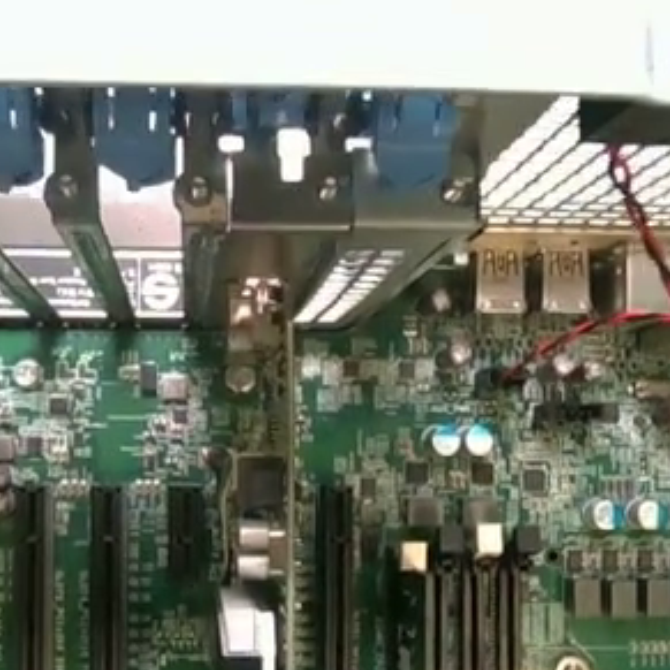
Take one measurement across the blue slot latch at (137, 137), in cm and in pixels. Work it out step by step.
True size ~ 1.1 cm
Edges: (95, 140), (173, 136)
Apparent size = sqrt((173 - 95)**2 + (140 - 136)**2) = 78 px
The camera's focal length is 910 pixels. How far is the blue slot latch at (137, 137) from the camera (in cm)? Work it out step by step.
Distance = focal length * true size / apparent size = 910 * 1.1 / 78 = 12.8 cm
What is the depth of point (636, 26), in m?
0.10
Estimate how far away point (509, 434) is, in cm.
25.5
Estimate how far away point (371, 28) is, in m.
0.10
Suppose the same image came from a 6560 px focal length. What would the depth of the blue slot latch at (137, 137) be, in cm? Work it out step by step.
Distance = focal length * true size / apparent size = 6560 * 1.1 / 78 = 92.5 cm
